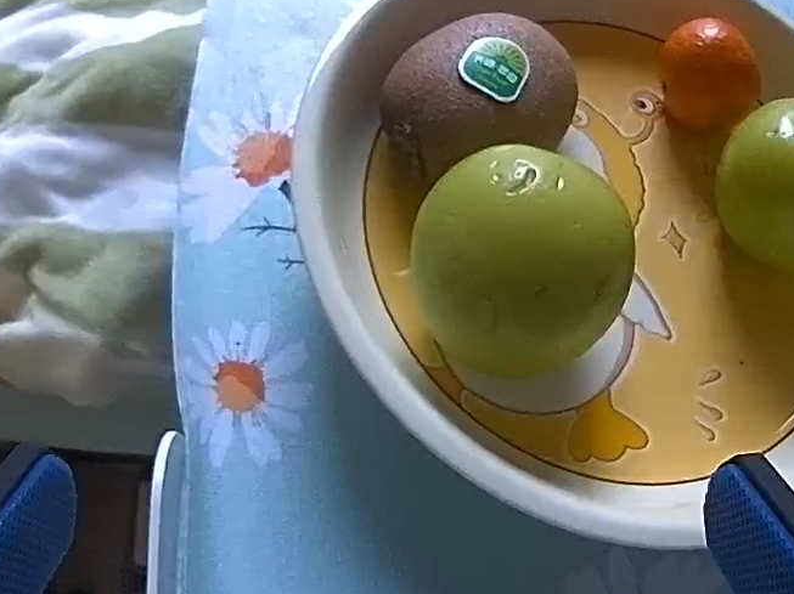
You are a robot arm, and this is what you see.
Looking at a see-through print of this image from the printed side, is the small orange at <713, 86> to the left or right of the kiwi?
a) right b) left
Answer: a) right
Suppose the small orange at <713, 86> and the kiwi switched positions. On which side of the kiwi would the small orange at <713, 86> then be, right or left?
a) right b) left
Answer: b) left
